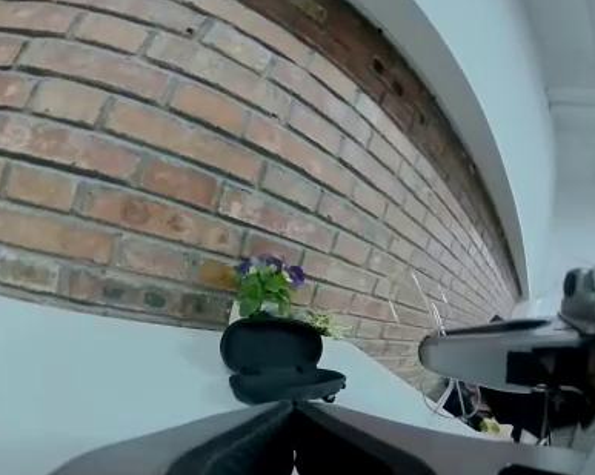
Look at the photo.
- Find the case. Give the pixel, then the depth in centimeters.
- (275, 357), 29.0cm
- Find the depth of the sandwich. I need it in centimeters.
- I don't see a sandwich.
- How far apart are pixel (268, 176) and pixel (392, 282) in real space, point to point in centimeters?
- 44.1cm.
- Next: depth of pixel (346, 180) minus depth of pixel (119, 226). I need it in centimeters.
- 19.5cm.
